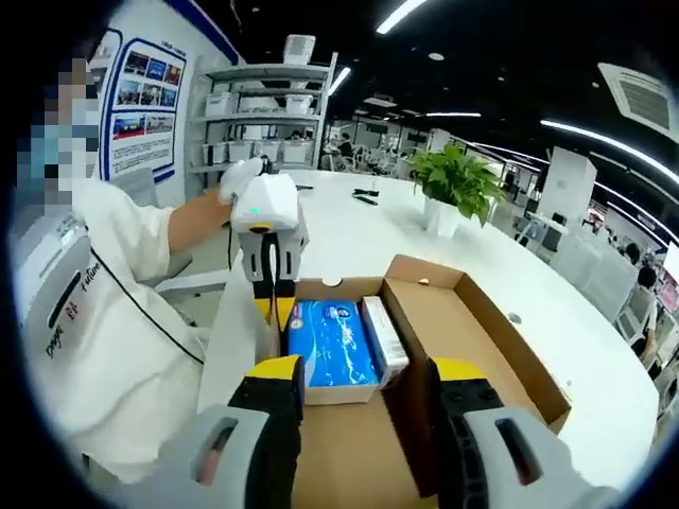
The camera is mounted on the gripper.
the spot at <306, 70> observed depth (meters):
1.604
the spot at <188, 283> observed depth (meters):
0.455
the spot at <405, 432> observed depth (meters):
0.199
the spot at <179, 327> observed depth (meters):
0.276
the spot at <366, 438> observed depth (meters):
0.190
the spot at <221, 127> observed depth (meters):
2.339
